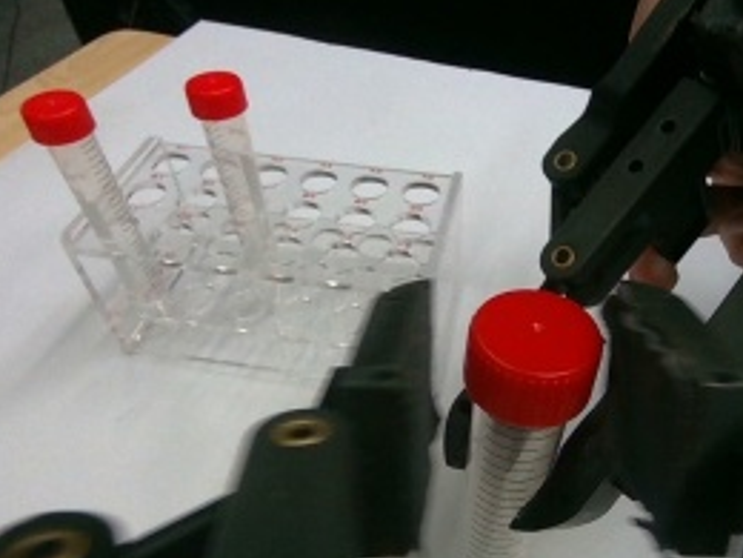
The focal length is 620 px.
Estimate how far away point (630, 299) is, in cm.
9.4
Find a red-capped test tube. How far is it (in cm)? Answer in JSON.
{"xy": [55, 113], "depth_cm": 21.4}
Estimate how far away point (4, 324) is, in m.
0.312
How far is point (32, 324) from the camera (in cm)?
31.3
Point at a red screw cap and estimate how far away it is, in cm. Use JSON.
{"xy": [535, 344], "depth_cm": 9.3}
